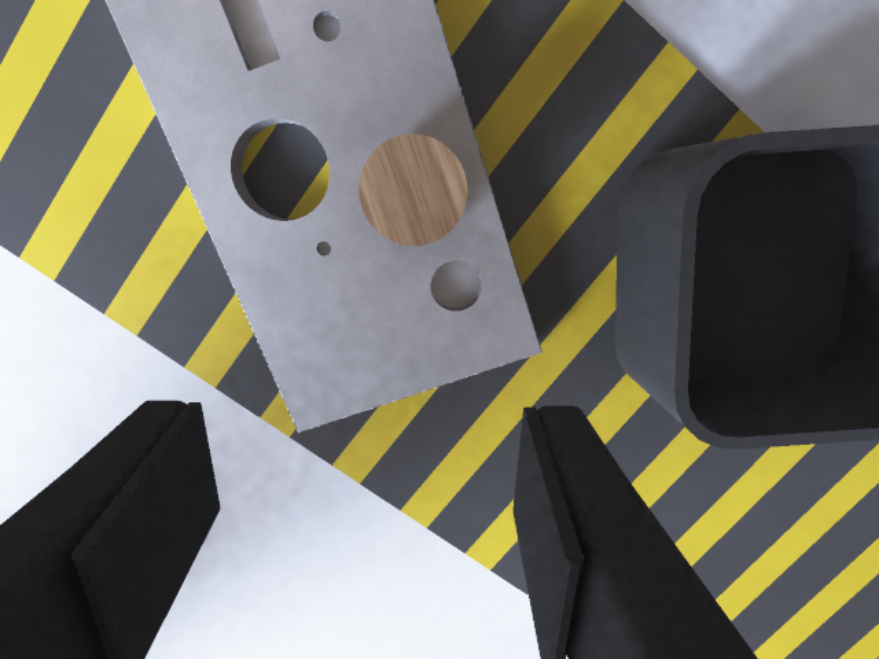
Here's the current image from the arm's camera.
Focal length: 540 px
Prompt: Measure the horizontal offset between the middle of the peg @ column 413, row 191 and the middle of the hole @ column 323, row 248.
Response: 4.5 centimetres.

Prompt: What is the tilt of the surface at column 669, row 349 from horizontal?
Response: 89 deg.

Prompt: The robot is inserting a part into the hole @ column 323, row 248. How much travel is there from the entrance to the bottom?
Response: 0.3 centimetres.

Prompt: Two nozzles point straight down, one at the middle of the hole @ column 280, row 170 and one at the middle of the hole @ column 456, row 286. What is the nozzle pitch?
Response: 8.5 centimetres.

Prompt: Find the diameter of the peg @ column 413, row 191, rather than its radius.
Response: 3.8 centimetres.

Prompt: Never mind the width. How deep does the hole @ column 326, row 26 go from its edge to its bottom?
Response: 0.6 centimetres.

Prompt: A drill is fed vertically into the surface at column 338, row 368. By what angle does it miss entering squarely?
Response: 0 deg.

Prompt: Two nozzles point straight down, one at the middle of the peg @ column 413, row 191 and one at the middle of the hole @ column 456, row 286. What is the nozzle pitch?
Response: 4.2 centimetres.

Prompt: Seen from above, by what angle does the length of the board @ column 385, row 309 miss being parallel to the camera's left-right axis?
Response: 71 deg.

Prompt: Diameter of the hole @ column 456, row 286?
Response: 2.2 centimetres.

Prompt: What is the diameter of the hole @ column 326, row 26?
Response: 1.0 centimetres.

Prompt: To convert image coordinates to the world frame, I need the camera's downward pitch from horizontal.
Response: 76 deg.

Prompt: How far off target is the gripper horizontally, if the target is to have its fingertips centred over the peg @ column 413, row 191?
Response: 4.3 centimetres.

